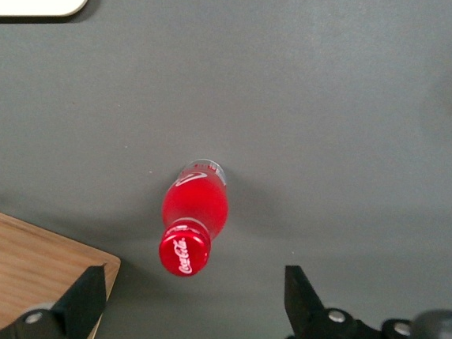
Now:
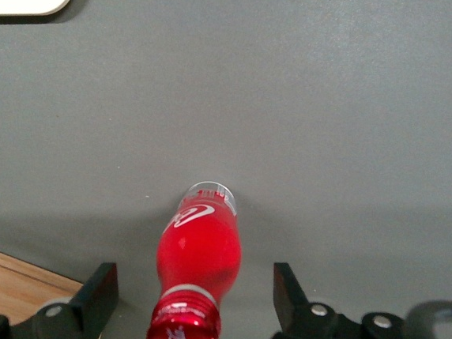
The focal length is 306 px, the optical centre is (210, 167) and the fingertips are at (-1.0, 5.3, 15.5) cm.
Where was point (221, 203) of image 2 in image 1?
[213, 173]
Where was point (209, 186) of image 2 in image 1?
[203, 161]
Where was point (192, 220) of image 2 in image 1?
[189, 181]
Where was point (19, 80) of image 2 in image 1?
[41, 72]
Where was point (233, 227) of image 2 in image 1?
[222, 190]
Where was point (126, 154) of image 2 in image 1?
[132, 135]
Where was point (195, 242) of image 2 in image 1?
[192, 197]
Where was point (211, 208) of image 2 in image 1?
[204, 174]
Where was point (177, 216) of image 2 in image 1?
[177, 180]
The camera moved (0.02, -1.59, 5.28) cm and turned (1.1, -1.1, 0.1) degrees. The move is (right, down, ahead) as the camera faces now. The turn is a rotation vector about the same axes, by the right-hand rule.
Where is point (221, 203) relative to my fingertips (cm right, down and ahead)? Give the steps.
In image 1: (213, 173)
Lens distortion: small
With the camera's turn undone = (213, 173) rotated by (-1.1, 1.1, -0.1) degrees = (219, 179)
Disparity in y = 179 − 203 = -24 px
Pixels from centre = 179 − 167 = 12 px
Depth = (focal length × move down − pixels from centre × move ahead) ÷ disparity = (306 × (-1.59) − 12 × 5.28) ÷ (-24) = (-486.54 − 63.36) ÷ (-24) = -549.9 ÷ (-24) = 22.9 cm
Right of the camera = (x − centre x) × depth ÷ focal length = (221 − 210) × 22.9 ÷ 306 = 0.8 cm
Down from the camera = (y − centre y) × depth ÷ focal length = (203 − 167) × 22.9 ÷ 306 = 2.7 cm
From the fingertips = (right, down, depth) − fingertips = (0.8, 2.7, 22.9) − (-1.0, 5.3, 15.5) = (1.8, -2.6, 7.4) cm
Between the fingers? no
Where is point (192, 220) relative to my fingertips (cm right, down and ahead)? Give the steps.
In image 1: (189, 181)
Lens distortion: small
With the camera's turn undone = (189, 181) rotated by (-1.1, 1.1, -0.1) degrees = (195, 187)
Disparity in y = 187 − 220 = -33 px
Pixels from centre = 187 − 167 = 20 px
Depth = (focal length × move down − pixels from centre × move ahead) ÷ disparity = (306 × (-1.59) − 20 × 5.28) ÷ (-33) = (-486.54 − 105.6) ÷ (-33) = -592.14 ÷ (-33) = 17.9 cm
Right of the camera = (x − centre x) × depth ÷ focal length = (192 − 210) × 17.9 ÷ 306 = -1.1 cm
Down from the camera = (y − centre y) × depth ÷ focal length = (220 − 167) × 17.9 ÷ 306 = 3.1 cm
From the fingertips = (right, down, depth) − fingertips = (-1.1, 3.1, 17.9) − (-1.0, 5.3, 15.5) = (-0.1, -2.2, 2.4) cm
Between the fingers? no
